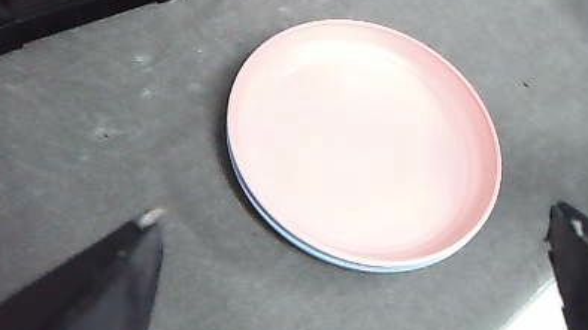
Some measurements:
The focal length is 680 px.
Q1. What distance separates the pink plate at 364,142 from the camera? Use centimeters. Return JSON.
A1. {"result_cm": 50.7}

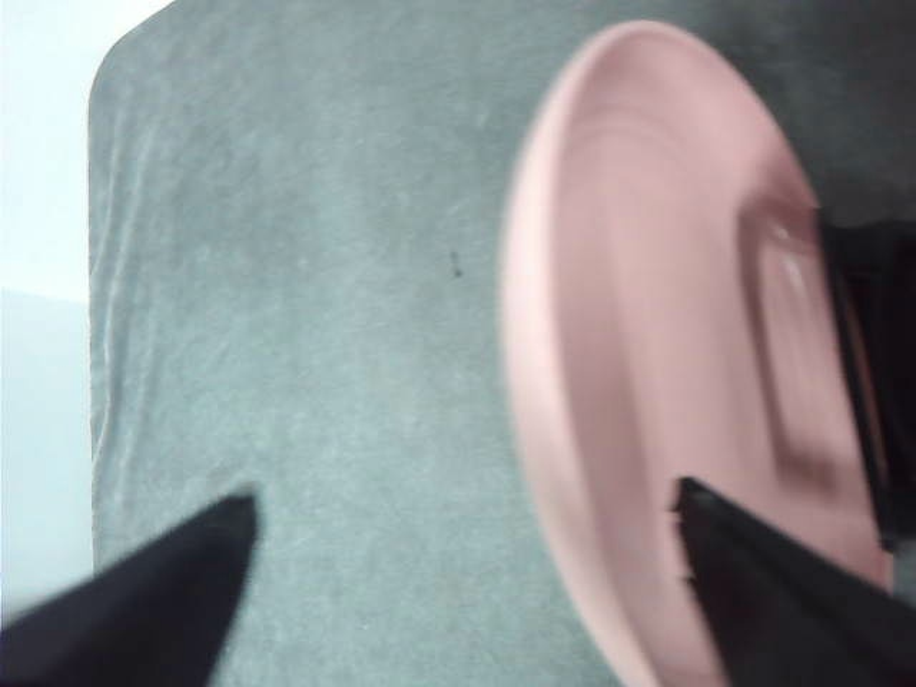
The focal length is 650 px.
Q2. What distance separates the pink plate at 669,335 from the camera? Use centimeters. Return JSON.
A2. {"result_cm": 22.1}

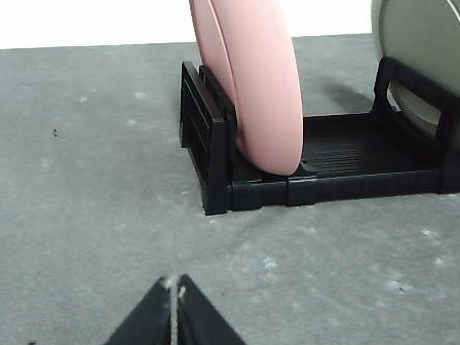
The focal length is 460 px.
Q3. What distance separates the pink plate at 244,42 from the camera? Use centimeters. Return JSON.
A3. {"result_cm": 26.7}

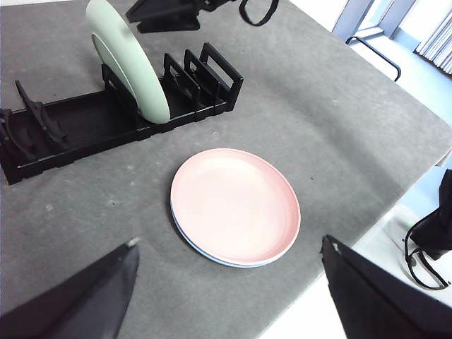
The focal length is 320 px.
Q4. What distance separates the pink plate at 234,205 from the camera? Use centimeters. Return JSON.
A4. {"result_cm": 51.0}

